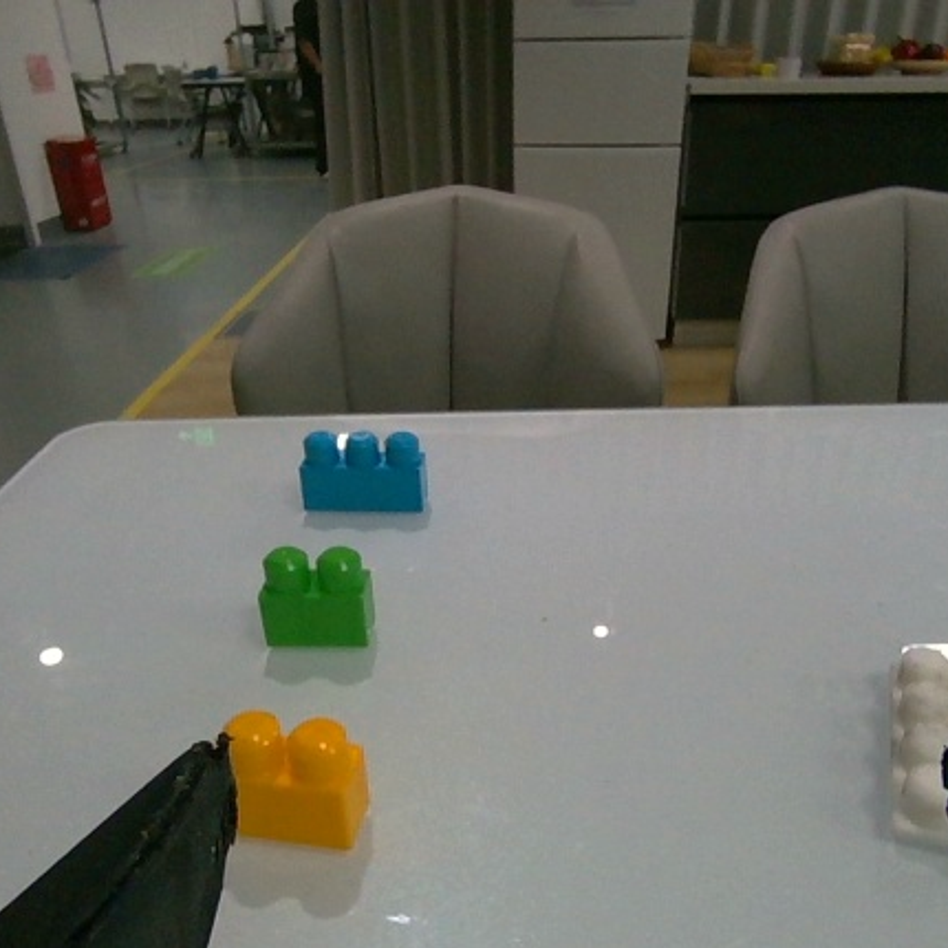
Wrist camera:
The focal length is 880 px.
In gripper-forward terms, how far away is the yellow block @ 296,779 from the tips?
21.1 centimetres.
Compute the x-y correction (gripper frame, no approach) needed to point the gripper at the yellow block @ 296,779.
Left: 9.4 centimetres, then down: 22.0 centimetres.
